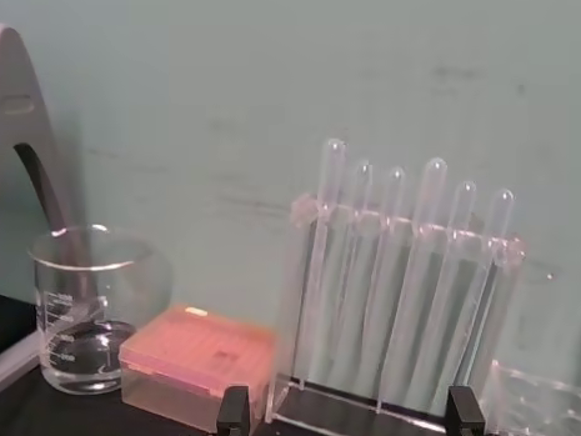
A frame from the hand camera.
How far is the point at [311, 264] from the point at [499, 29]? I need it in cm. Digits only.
22.1
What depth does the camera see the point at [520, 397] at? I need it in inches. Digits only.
13.9
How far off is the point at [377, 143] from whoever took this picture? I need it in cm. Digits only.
37.4
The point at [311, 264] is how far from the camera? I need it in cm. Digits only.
40.7
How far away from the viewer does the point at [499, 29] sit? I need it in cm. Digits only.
32.7
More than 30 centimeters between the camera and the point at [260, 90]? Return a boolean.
True
